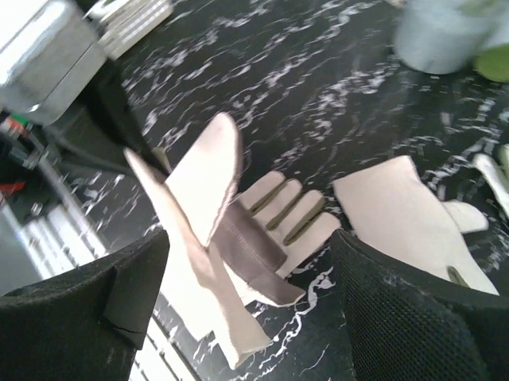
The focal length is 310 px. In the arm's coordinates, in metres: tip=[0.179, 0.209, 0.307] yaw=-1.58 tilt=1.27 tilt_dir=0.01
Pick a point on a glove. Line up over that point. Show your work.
Glove: pixel (393, 212)
Spot straight below the gripper: (261, 293)
Error right in the image: about 0.192 m
Error up in the image: about 0.113 m
Image right, in the arm's axes = (cos(yaw), sin(yaw)) = (cos(-1.58), sin(-1.58)) = (-0.009, -1.000)
Image up, in the arm's axes = (-sin(yaw), cos(yaw)) = (1.000, -0.009)
Move = error right * image right + error up * image up = 0.192 * (-0.009, -1.000) + 0.113 * (1.000, -0.009) = (0.111, -0.193) m
Target = tip + move = (0.179, 0.209) + (0.111, -0.193) = (0.290, 0.016) m
Distance to move = sqrt(0.111^2 + (-0.193)^2) = 0.223 m
Lined up before moving (within 0.02 m)? 0.223 >= 0.02, so no
